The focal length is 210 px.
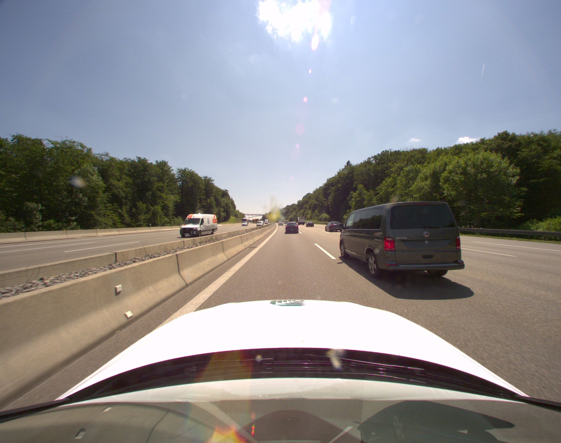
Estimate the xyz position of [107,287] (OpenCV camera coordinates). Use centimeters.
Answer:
(-258, 96, 306)

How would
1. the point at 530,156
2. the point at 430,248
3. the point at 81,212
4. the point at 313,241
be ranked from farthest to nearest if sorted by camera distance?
the point at 81,212
the point at 530,156
the point at 313,241
the point at 430,248

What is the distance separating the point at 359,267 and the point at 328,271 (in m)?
1.19

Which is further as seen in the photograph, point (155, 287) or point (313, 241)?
point (313, 241)

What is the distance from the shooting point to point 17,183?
43084 mm

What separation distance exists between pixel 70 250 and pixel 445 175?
38153 millimetres

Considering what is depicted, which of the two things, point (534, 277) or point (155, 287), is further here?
point (534, 277)

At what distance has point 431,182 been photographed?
106ft

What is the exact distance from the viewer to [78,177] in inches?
1989

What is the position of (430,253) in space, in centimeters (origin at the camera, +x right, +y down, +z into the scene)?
(259, 58, 372)

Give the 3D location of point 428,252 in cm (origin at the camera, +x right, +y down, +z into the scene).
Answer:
(255, 56, 372)

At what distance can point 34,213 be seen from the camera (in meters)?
45.4

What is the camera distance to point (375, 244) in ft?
17.1

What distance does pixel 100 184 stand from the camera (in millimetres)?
53201

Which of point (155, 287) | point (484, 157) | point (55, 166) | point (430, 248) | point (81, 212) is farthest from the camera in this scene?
point (81, 212)

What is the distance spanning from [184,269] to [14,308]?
10.8ft

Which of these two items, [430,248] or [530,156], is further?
[530,156]

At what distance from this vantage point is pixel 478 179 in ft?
80.6

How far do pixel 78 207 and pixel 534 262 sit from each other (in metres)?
73.1

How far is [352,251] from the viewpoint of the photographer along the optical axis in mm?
7398

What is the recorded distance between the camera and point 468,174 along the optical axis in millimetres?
27854

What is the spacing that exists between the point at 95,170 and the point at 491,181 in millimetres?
78298

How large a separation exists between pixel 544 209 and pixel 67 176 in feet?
307
